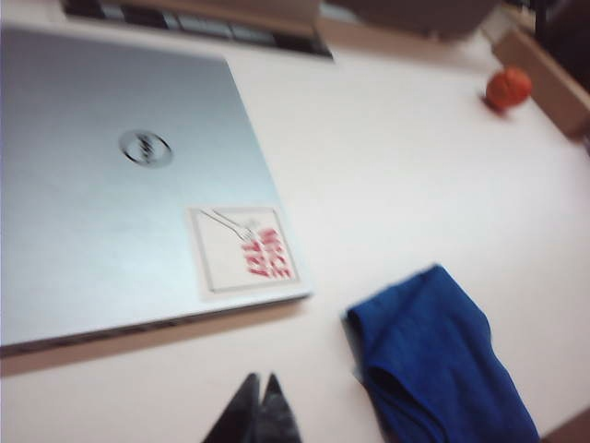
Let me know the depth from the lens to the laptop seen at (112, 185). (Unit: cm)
33.4 centimeters
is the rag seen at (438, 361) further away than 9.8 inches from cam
Yes
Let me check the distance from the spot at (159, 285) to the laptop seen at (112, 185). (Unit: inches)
3.8 inches
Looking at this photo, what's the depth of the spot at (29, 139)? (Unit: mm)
330 millimeters
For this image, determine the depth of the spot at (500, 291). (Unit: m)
0.484 meters
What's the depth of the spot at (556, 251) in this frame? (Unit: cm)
58.8 centimeters
